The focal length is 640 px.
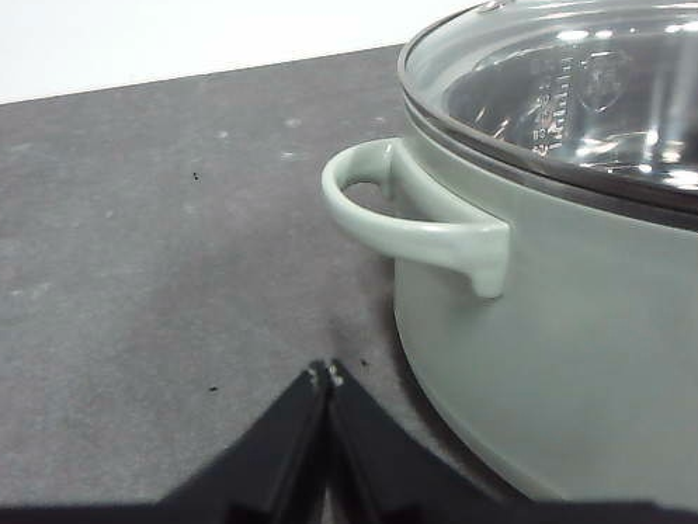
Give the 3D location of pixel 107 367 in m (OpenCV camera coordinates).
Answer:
(-0.125, 0.055, 0.327)

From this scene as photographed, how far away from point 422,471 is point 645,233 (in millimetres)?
99

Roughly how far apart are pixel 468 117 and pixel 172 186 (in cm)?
30.2

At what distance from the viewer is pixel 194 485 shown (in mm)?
84

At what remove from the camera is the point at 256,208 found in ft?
1.50

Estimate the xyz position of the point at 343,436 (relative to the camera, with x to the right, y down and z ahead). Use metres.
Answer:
(-0.001, 0.027, 0.098)

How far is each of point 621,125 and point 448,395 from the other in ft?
0.58

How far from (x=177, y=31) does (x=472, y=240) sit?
2.059ft

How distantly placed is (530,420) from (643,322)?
0.06 metres

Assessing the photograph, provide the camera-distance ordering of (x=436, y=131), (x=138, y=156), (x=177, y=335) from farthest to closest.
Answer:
(x=138, y=156)
(x=177, y=335)
(x=436, y=131)

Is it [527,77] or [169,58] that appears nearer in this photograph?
[527,77]

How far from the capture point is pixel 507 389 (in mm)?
210

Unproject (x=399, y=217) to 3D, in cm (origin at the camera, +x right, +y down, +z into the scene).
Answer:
(1.9, -1.7, 23.6)

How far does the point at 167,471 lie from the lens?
0.27m

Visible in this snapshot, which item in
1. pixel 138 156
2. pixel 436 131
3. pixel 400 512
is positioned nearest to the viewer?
pixel 400 512

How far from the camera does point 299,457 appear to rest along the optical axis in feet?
0.31

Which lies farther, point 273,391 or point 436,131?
point 273,391

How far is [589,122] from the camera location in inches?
12.70

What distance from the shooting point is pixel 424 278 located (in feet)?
0.76

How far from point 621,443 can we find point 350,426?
0.12 m

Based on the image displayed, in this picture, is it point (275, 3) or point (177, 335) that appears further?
point (275, 3)

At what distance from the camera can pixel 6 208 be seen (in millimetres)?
488

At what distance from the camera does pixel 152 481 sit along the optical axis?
0.878 ft
